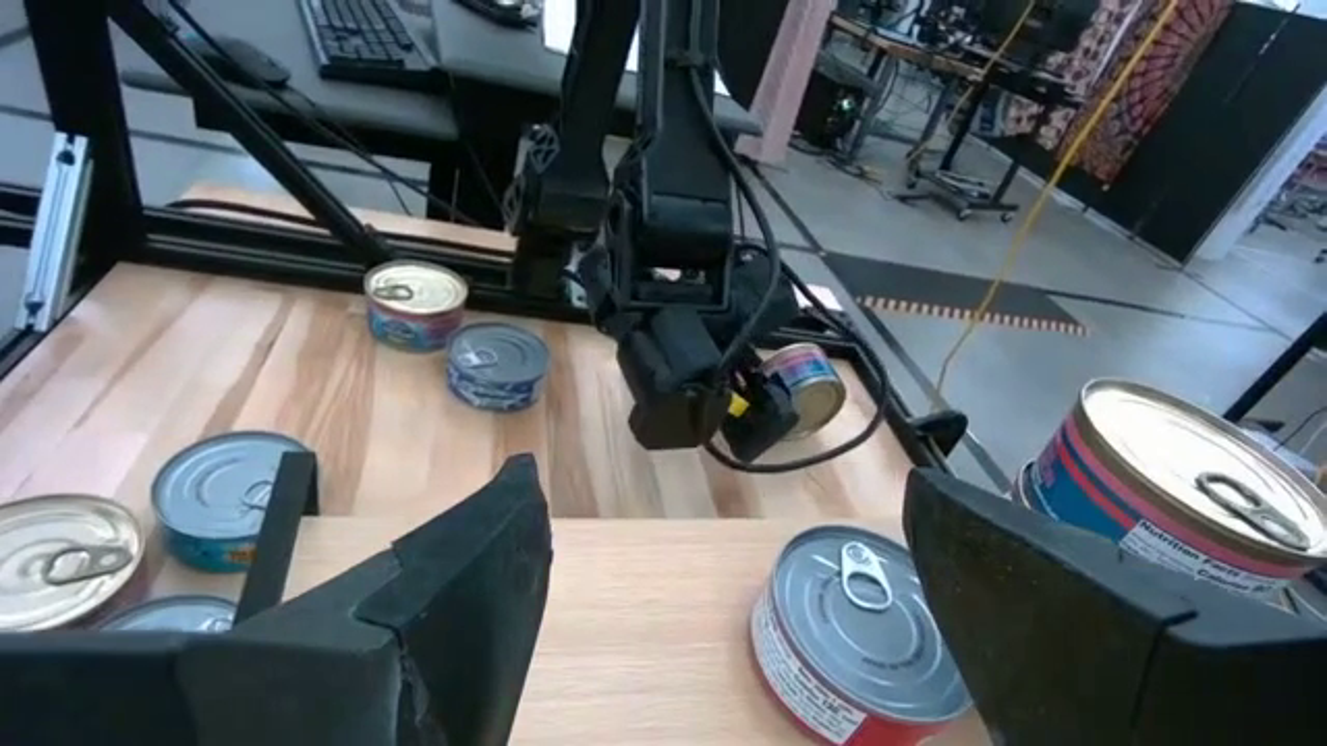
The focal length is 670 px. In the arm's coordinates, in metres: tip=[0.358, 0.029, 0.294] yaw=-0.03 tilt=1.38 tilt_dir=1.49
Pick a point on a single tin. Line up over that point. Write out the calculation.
Single tin: pixel (861, 624)
Going straight down, the gripper lands: below the picture
Offset right in the picture ≈ 0.096 m
Offset up in the picture ≈ 0.084 m
Picture right, in the arm's axes = (cos(yaw), sin(yaw)) = (cos(-0.03), sin(-0.03)) = (1.000, -0.030)
Picture up, in the arm's axes = (-sin(yaw), cos(yaw)) = (0.030, 1.000)
Move = offset right × picture right + offset up × picture up = 0.096 × (1.000, -0.030) + 0.084 × (0.030, 1.000) = (0.099, 0.081) m
Target = tip + move = (0.358, 0.029) + (0.099, 0.081) = (0.457, 0.110) m
Length of the move = √(0.099² + 0.081²) = 0.128 m
Lined up before the move (within 0.02 m)? 0.128 ≥ 0.02, so no
